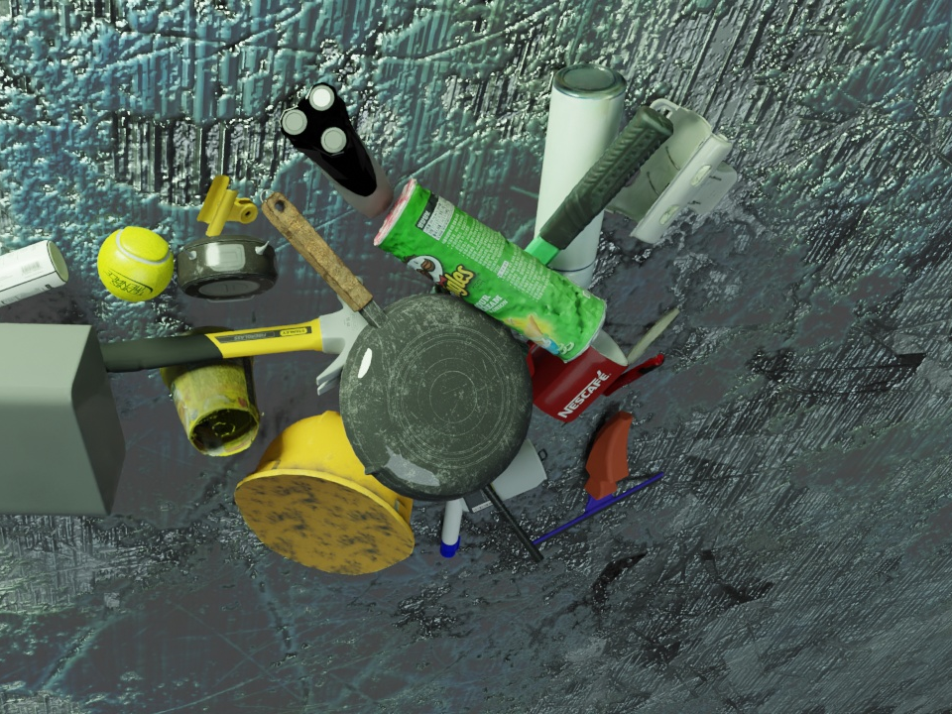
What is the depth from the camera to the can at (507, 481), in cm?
117.3
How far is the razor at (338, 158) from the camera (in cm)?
80.5
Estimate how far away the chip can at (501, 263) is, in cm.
85.4
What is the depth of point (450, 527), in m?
1.24
